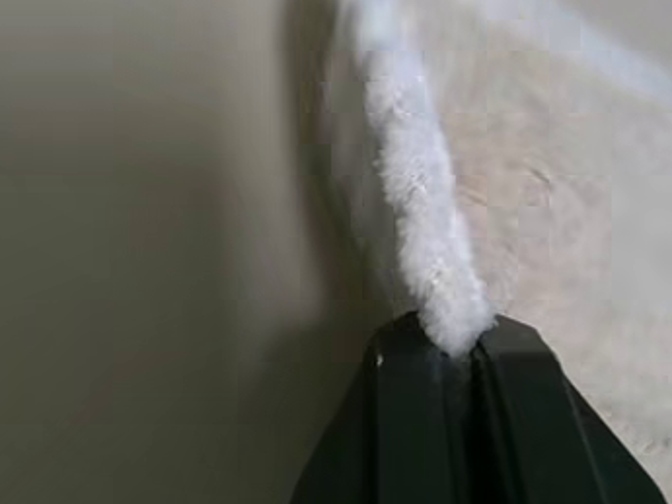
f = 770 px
camera to the spot at pixel (x=421, y=292) distance pls
Report lengths in cm. Roughly is fine. about 8 cm
Please estimate how far the spot at pixel (x=402, y=133) lies from the spot at pixel (x=421, y=292). Report lengths in cm. Roughly is fine. about 2 cm
Find the distance between the spot at pixel (x=211, y=306) and the camera. Report lengths in cm. Roughly is fine. about 10 cm
I want to know how far the spot at pixel (x=402, y=133) is from the camera. Report lengths in cm. Roughly is fine. about 9 cm
camera to the spot at pixel (x=211, y=250) longer than camera to the spot at pixel (x=347, y=423)? yes
Please verify whether the lens is less than 10 cm from the spot at pixel (x=485, y=320). yes
